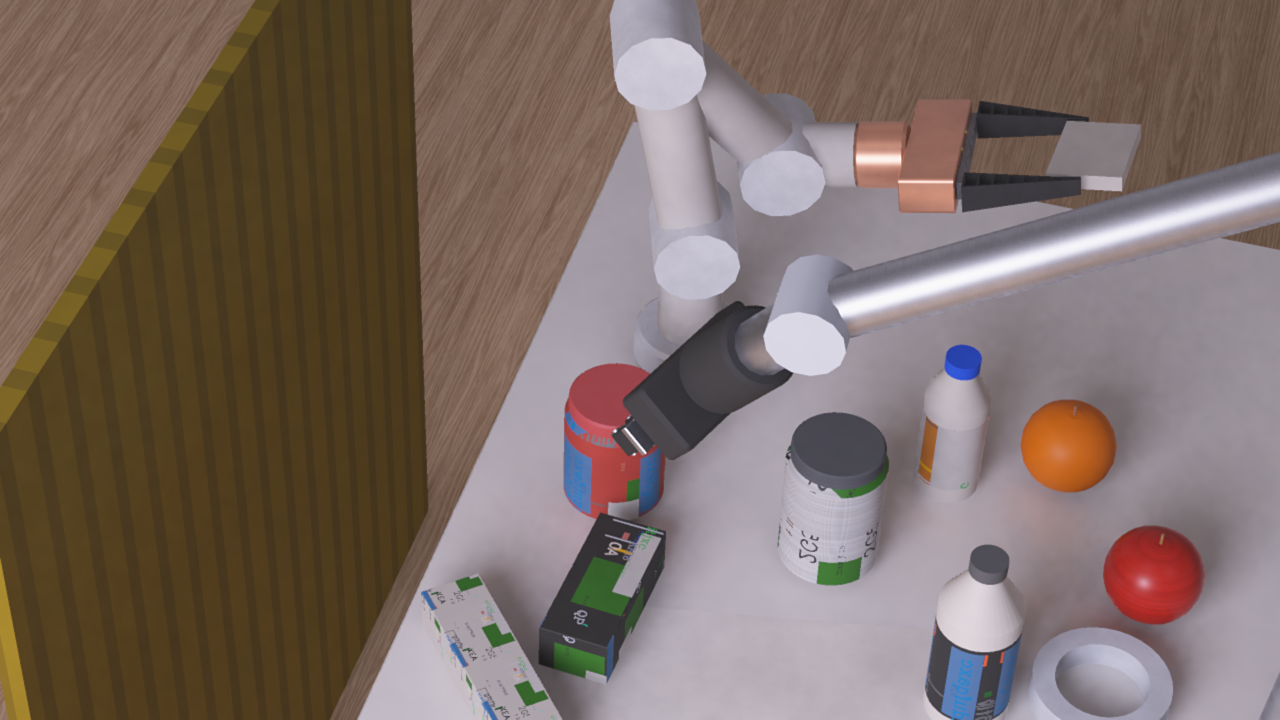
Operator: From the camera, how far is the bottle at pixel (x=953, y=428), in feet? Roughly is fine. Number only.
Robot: 8
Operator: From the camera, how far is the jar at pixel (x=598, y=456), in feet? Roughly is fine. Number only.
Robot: 8
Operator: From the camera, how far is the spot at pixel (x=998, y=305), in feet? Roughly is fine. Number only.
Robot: 8
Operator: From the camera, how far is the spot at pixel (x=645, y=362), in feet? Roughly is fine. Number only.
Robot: 8
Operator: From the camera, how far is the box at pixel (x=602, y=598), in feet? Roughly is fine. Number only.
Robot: 7
